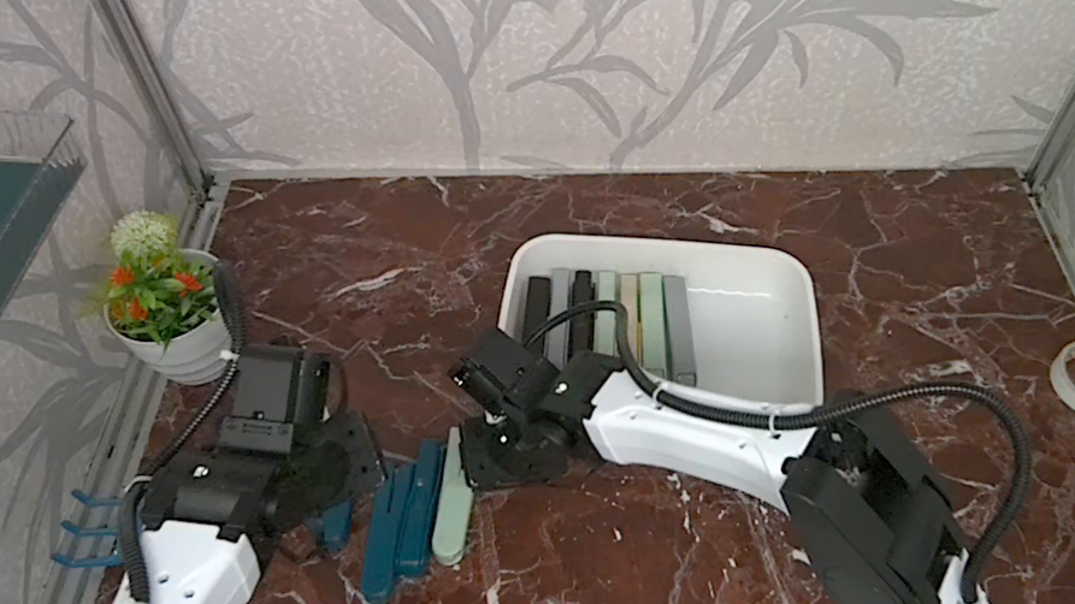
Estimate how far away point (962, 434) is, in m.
0.984
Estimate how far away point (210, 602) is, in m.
0.501
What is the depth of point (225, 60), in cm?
112.0
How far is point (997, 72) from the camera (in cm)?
115.0
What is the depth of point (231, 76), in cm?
114.1
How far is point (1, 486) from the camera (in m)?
0.875
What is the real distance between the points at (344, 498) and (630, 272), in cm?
47.8
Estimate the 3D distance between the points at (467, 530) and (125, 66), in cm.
69.6
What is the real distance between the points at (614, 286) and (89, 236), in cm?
61.0
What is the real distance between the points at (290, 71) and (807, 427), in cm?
84.3
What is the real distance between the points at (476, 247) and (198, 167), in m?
0.427
